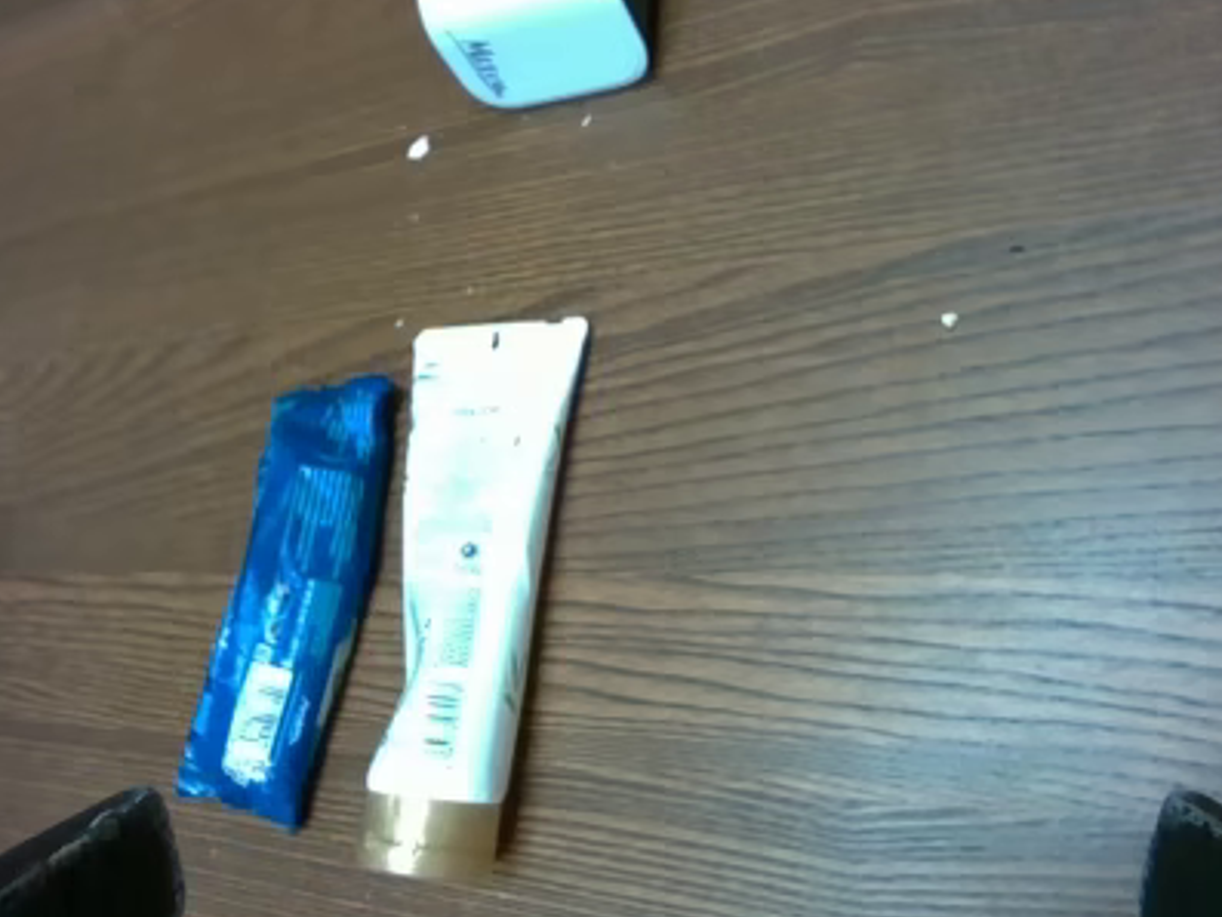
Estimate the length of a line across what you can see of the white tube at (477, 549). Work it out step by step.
Actual size ≈ 21.0 cm
Opposite edges: (441, 875), (502, 327)
Size in the image = √((502 − 441)² + (875 − 327)²) = 551 px
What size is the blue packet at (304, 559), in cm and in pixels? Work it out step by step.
Actual size ≈ 18.1 cm
Opposite edges: (241, 808), (351, 379)
Size in the image = √((351 − 241)² + (808 − 379)²) = 443 px
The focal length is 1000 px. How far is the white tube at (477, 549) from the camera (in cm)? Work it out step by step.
Depth = focal length × actual size / size in the image = 1000 × 21.0 / 551 = 38.1 cm
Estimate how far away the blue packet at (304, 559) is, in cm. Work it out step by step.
Depth = focal length × actual size / size in the image = 1000 × 18.1 / 443 = 40.9 cm
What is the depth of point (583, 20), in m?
0.397
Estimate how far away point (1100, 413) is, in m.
0.318
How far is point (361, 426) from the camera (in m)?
0.422
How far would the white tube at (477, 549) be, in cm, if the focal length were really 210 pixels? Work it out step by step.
Depth = focal length × actual size / size in the image = 210 × 21.0 / 551 = 8.0 cm
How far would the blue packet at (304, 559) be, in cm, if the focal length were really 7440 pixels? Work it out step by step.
Depth = focal length × actual size / size in the image = 7440 × 18.1 / 443 = 304.0 cm
